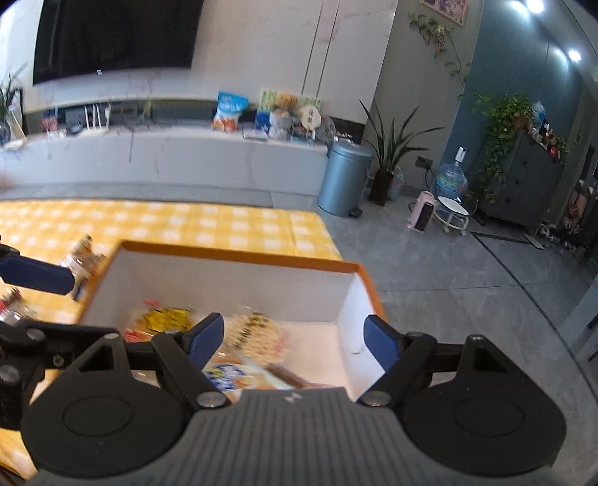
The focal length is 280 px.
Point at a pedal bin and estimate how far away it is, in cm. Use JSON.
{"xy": [344, 179], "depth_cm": 149.6}
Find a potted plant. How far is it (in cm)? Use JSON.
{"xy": [388, 149], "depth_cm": 170.5}
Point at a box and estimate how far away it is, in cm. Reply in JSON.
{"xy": [239, 257], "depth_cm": 31.0}
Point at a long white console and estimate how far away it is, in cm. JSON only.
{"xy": [168, 157], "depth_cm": 141.2}
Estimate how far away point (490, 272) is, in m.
1.487
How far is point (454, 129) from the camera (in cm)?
184.1
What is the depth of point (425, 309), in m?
1.112
